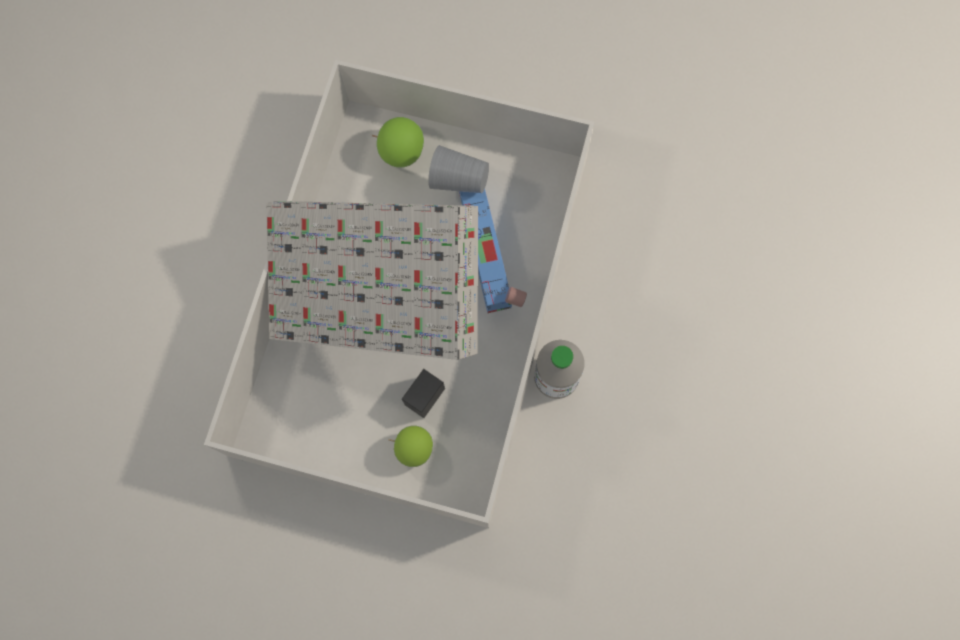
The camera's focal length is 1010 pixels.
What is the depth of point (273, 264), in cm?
143.0
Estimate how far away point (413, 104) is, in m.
1.584
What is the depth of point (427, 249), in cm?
130.0
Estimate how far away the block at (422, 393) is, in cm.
143.9
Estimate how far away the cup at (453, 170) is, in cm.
148.0
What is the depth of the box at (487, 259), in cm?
155.7
